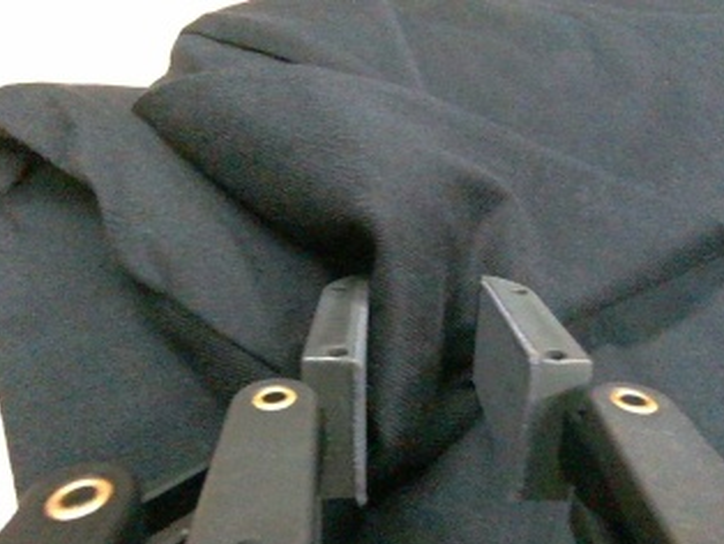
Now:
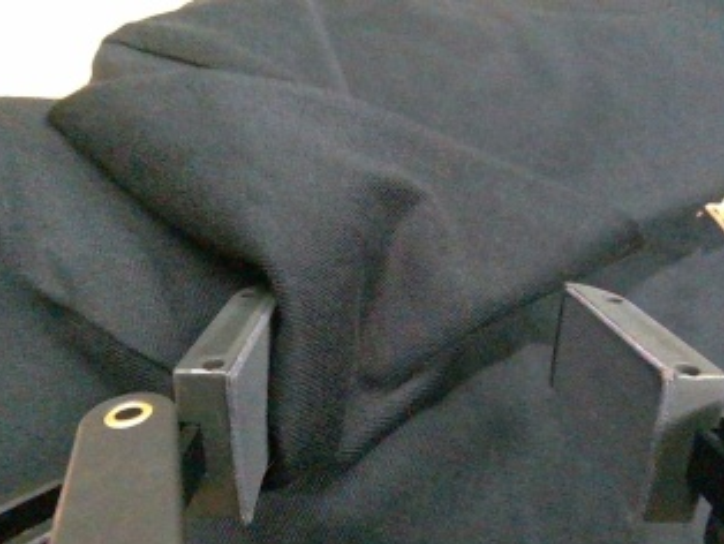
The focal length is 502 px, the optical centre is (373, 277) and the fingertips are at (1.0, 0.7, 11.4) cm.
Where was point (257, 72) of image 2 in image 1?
[338, 67]
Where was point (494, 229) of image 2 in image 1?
[575, 231]
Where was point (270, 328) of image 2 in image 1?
[368, 320]
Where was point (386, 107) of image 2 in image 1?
[460, 100]
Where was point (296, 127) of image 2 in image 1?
[392, 122]
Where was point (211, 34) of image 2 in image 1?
[292, 27]
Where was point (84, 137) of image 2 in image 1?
[174, 127]
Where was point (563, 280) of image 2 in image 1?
[644, 284]
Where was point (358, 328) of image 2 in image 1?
[440, 324]
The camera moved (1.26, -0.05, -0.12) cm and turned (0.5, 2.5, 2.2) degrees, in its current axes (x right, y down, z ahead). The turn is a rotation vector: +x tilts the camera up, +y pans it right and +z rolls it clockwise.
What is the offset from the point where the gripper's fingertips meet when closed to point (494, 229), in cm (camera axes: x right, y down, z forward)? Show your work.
Match in image 1: (575, 231)
Lens distortion: small
Without the rotation = (575, 231) rotated by (-0.5, -2.5, -2.2) degrees = (548, 229)
Parallax in x = 548 − 494 = 54 px
Pixels from centre = 548 − 373 = 175 px
Depth = (focal length × move right − pixels from centre × move ahead) ÷ parallax = (502 × 1.26 − 175 × (-0.12)) ÷ 54 = (632.52 − (-21)) ÷ 54 = 653.52 ÷ 54 = 12.1 cm
Right of the camera = (x − centre x) × depth ÷ focal length = (494 − 373) × 12.1 ÷ 502 = 2.9 cm
Down from the camera = (y − centre y) × depth ÷ focal length = (229 − 277) × 12.1 ÷ 502 = -1.2 cm
From the fingertips = (right, down, depth) − fingertips = (2.9, -1.2, 12.1) − (1.0, 0.7, 11.4) = (1.9, -1.9, 0.7) cm
Is that point where the fingertips would close? maybe
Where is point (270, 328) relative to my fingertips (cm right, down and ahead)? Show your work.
Match in image 1: (368, 320)
Lens distortion: small
Without the rotation = (368, 320) rotated by (-0.5, -2.5, -2.2) degrees = (348, 325)
Parallax in x = 348 − 270 = 78 px
Pixels from centre = 348 − 373 = -25 px
Depth = (focal length × move right − pixels from centre × move ahead) ÷ parallax = (502 × 1.26 − (-25) × (-0.12)) ÷ 78 = (632.52 − 3) ÷ 78 = 629.52 ÷ 78 = 8.1 cm
Right of the camera = (x − centre x) × depth ÷ focal length = (270 − 373) × 8.1 ÷ 502 = -1.7 cm
Down from the camera = (y − centre y) × depth ÷ focal length = (328 − 277) × 8.1 ÷ 502 = 0.8 cm
From the fingertips = (right, down, depth) − fingertips = (-1.7, 0.8, 8.1) − (1.0, 0.7, 11.4) = (-2.7, 0.1, -3.3) cm
Is that point where the fingertips would close? maybe
